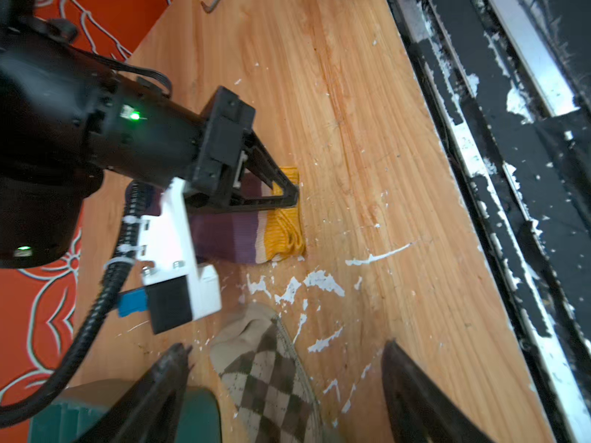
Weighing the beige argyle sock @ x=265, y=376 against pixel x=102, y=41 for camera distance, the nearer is the beige argyle sock @ x=265, y=376.
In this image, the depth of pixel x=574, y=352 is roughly 0.141 m.
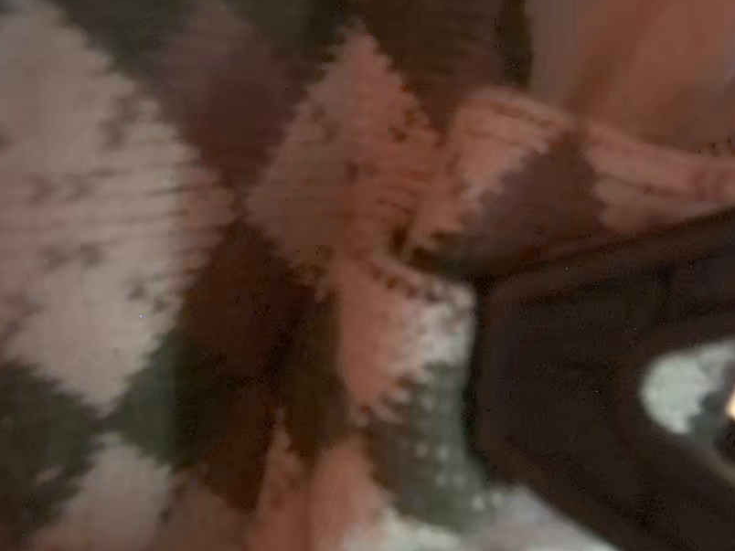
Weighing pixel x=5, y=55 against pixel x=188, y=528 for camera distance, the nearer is pixel x=5, y=55.
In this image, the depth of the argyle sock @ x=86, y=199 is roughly 0.067 m.
